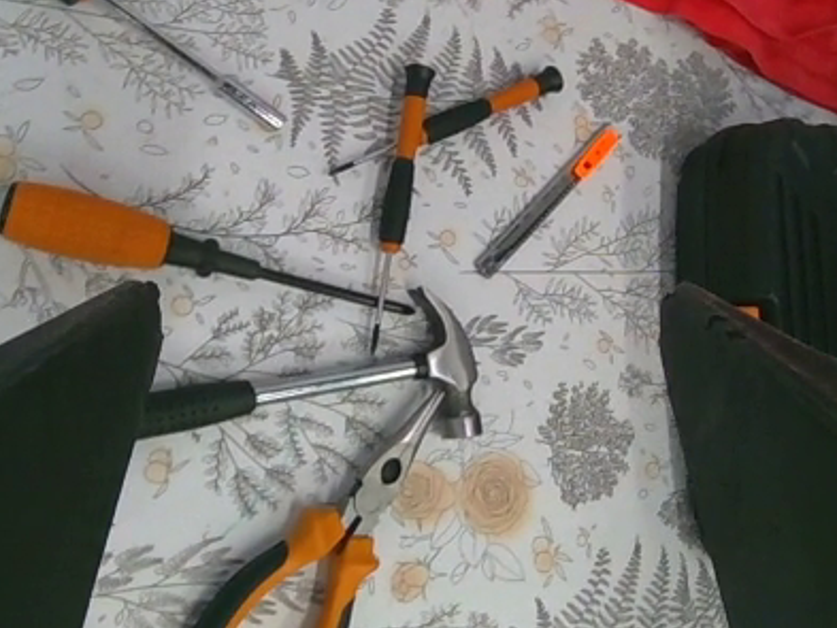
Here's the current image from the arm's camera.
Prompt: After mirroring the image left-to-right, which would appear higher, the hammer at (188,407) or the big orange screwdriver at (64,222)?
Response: the big orange screwdriver

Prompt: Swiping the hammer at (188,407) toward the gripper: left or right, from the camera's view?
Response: right

